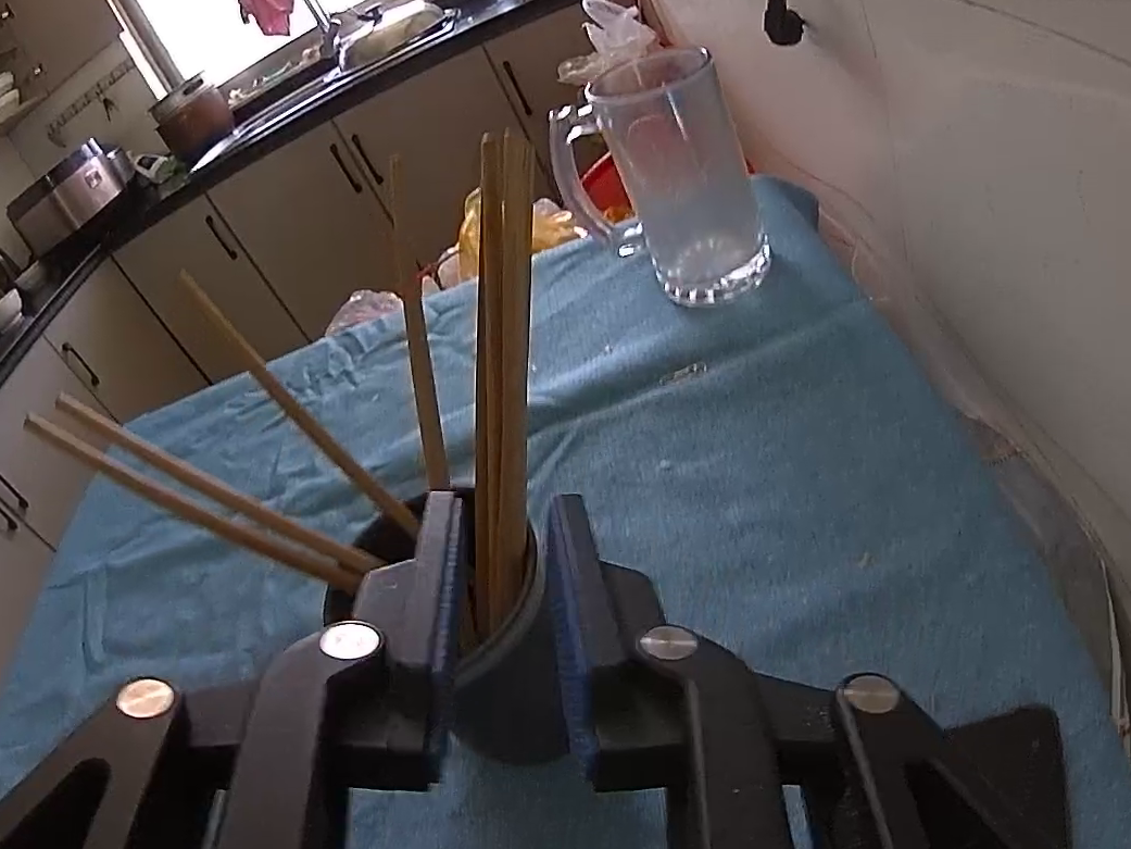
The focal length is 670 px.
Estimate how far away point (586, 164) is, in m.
1.45
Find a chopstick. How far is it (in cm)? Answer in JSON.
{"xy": [343, 557], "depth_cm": 22.6}
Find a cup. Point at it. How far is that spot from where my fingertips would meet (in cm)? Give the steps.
Where the fingertips would meet: at (502, 523), depth ≈ 12.9 cm
Cup: at (663, 120), depth ≈ 35.4 cm
Forward = object depth − fingertip depth = 35.4 − 12.9 = 22.5 cm
Right of the fingertips ≈ 9.2 cm
Down from the fingertips ≈ -16.0 cm
Straight-line distance = √(forward² + right² + down²) = √(22.5² + 9.2² + (-16.0)²) = 29.1 cm
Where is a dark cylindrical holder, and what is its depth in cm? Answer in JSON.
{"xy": [506, 684], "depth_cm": 19.8}
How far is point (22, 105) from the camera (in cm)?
167.9
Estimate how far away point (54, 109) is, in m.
1.81
